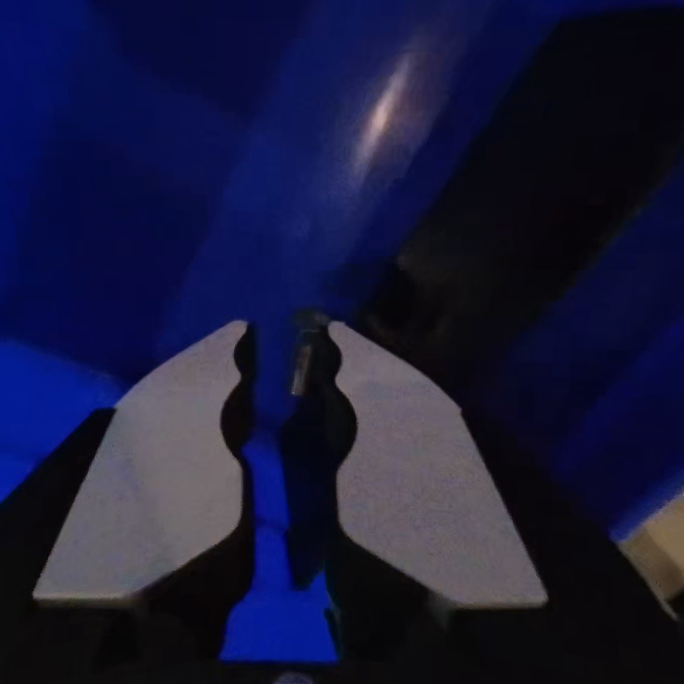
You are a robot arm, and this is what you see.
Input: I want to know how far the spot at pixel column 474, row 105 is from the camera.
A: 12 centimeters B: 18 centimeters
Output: B
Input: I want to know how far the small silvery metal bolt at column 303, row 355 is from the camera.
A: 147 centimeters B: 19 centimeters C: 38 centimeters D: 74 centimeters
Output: B
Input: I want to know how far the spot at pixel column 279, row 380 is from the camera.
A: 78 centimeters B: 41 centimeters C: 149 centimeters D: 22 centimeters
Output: D
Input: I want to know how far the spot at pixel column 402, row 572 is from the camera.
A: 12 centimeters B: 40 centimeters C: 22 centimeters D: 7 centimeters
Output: D
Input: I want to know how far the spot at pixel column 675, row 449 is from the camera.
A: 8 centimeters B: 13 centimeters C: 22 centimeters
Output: C
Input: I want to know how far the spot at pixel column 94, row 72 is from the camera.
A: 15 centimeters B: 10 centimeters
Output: A
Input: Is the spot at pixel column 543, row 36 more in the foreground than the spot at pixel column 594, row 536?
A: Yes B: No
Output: B
